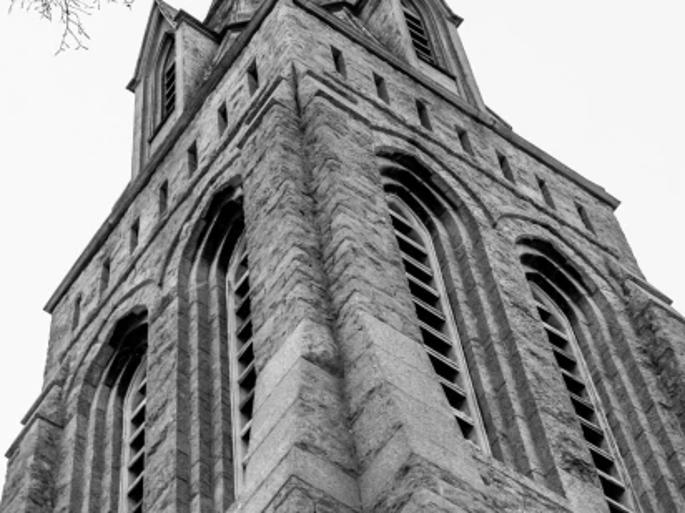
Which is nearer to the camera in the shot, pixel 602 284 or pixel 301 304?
pixel 301 304

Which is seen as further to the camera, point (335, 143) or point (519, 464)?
point (335, 143)

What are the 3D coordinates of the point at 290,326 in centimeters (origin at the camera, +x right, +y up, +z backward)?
(-48, -64, -1509)

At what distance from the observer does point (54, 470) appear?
803 inches

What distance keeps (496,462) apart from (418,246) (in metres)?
5.28

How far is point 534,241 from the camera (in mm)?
21642

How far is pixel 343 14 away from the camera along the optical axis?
28.9 metres

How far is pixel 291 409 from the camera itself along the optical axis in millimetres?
13609

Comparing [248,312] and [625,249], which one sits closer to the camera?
[248,312]

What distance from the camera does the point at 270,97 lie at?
2052cm

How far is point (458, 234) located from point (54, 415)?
18.8 feet

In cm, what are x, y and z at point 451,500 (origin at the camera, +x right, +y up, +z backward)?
(82, -184, -1242)

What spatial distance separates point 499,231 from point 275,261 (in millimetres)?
4942

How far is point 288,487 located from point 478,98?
51.3 feet

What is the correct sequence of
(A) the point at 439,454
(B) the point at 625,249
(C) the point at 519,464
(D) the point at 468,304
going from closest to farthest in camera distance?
(A) the point at 439,454, (C) the point at 519,464, (D) the point at 468,304, (B) the point at 625,249

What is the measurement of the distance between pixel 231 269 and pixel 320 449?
693cm

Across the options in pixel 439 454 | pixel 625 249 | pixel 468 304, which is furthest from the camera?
pixel 625 249

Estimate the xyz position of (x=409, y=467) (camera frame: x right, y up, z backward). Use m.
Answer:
(0.51, -1.60, -12.50)

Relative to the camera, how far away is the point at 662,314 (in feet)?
69.3

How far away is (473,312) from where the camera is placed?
18.4 metres

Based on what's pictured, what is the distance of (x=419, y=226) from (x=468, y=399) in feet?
12.9

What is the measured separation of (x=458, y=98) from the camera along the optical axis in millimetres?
24720

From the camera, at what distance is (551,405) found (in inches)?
665
